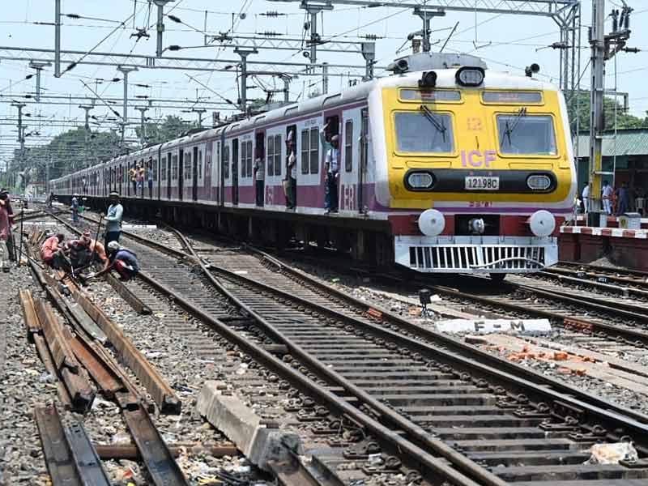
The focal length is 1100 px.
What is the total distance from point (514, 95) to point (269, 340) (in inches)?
257

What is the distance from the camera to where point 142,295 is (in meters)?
14.6

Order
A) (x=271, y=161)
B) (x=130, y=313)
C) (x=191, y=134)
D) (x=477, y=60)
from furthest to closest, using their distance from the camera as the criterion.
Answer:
(x=191, y=134)
(x=271, y=161)
(x=477, y=60)
(x=130, y=313)

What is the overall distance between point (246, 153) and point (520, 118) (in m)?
8.65

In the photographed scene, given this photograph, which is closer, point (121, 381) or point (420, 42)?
point (121, 381)

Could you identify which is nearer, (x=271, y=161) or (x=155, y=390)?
(x=155, y=390)

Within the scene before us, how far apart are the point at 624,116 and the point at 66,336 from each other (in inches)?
2899

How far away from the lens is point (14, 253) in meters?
20.5

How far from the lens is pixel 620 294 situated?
15206 millimetres

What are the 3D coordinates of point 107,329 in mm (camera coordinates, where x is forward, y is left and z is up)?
(10592, 2097, -835)

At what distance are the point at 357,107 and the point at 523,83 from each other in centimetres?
232

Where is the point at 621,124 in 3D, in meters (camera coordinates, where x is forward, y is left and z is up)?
(79.53, -21.59, 8.61)

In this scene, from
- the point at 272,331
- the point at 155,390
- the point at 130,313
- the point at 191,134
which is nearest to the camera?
the point at 155,390

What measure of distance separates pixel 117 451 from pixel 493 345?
4932 mm

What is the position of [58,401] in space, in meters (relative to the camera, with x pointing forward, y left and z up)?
(7.30, 1.77, -1.06)

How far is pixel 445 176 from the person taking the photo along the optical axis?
14515mm

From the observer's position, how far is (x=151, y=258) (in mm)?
20486

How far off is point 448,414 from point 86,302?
694 cm

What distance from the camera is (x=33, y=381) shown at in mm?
8139

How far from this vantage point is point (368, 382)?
7.91m

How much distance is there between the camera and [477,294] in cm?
1455

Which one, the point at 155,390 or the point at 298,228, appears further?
the point at 298,228

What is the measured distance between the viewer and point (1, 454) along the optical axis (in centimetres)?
584
